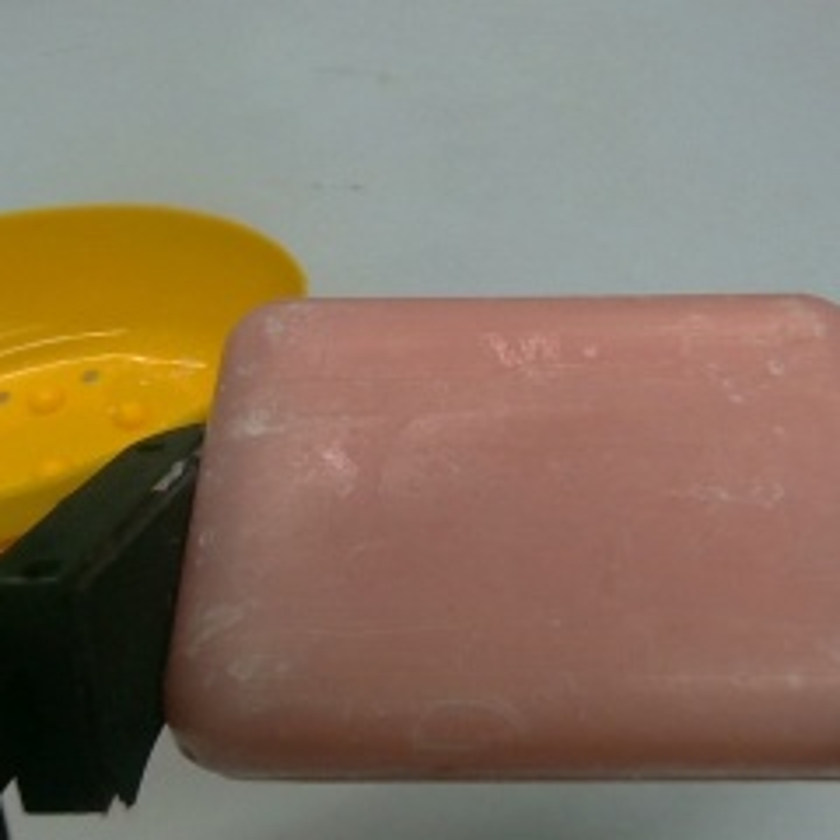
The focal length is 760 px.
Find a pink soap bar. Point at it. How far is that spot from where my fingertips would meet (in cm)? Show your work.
Where the fingertips would meet: pixel (531, 463), depth ≈ 11.2 cm
Pink soap bar: pixel (558, 568), depth ≈ 7.0 cm
Forward = object depth − fingertip depth = 7.0 − 11.2 = -4.2 cm
Right of the fingertips ≈ -0.1 cm
Down from the fingertips ≈ 0.7 cm
Straight-line distance = √(forward² + right² + down²) = √((-4.2)² + (-0.1)² + 0.7²) = 4.3 cm
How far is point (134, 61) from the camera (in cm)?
30.2
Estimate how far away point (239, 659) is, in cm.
6.8
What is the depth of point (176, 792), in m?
0.155
